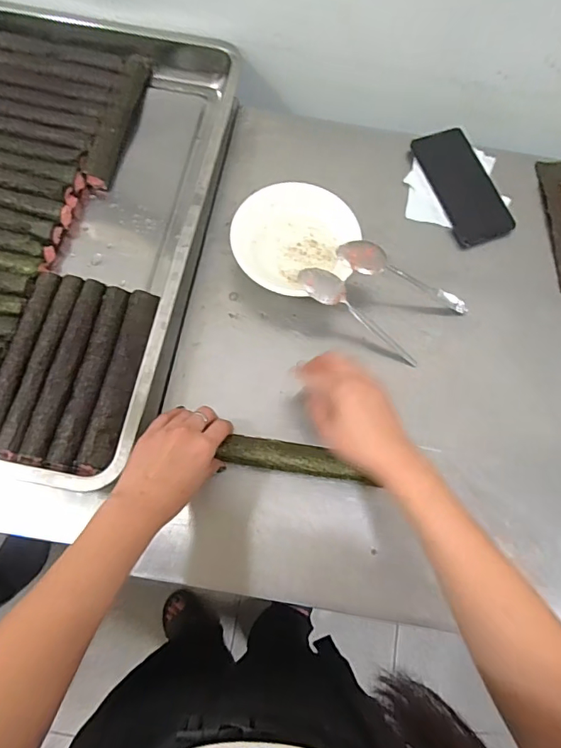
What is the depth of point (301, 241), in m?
0.555
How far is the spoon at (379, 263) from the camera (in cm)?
57.1
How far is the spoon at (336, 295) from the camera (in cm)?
54.3
